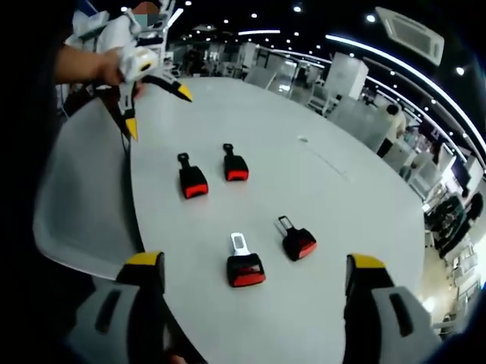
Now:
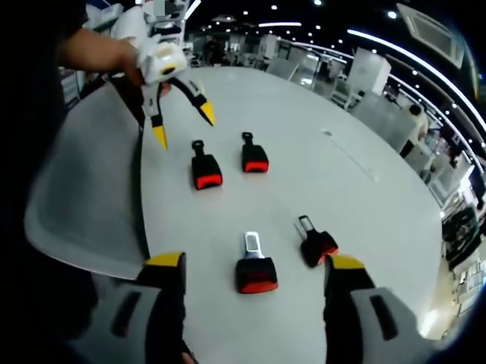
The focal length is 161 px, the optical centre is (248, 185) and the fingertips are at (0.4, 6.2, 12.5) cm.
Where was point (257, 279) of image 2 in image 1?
[247, 273]
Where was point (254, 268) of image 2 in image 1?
[243, 263]
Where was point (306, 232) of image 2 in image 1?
[286, 230]
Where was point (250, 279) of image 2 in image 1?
[240, 274]
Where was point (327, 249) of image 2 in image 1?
[307, 244]
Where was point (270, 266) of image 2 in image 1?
[257, 261]
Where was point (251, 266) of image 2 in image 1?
[240, 262]
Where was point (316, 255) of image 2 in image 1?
[296, 250]
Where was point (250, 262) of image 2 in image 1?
[239, 258]
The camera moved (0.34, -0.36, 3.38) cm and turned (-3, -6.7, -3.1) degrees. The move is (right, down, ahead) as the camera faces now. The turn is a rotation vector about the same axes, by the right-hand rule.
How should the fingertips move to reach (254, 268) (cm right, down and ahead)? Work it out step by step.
Same point in image 1: (243, 263)
Lens distortion: small
Without the rotation = (243, 263) rotated by (3, 6.7, 3.1) degrees = (258, 253)
Parallax in y = 253 − 268 = -15 px
Pixels from centre = 253 − 185 = 68 px
Depth = (focal length × move down − pixels from centre × move ahead) ÷ parallax = (161 × (-0.36) − 68 × 3.38) ÷ (-15) = (-57.96 − 229.84) ÷ (-15) = -287.8 ÷ (-15) = 19.2 cm
Right of the camera ≈ 0.9 cm
Down from the camera ≈ 10.9 cm
From the fingertips = (right, down, depth) − fingertips = (0.9, 10.9, 19.2) − (0.4, 6.2, 12.5) = (0.5, 4.7, 6.7) cm
Between the fingers? no
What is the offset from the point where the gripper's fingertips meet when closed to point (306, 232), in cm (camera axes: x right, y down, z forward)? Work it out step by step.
Same point in image 1: (286, 230)
Lens distortion: small
Without the rotation = (286, 230) rotated by (3, 6.7, 3.1) degrees = (303, 225)
Parallax in y = 225 − 232 = -7 px, too small to triangulate
Depth ≈ 24.5 cm
Right of the camera ≈ 9.6 cm
Down from the camera ≈ 7.7 cm
From the fingertips = (right, down, depth) − fingertips = (9.6, 7.7, 24.5) − (0.4, 6.2, 12.5) = (9.2, 1.5, 12.0) cm
Between the fingers? no
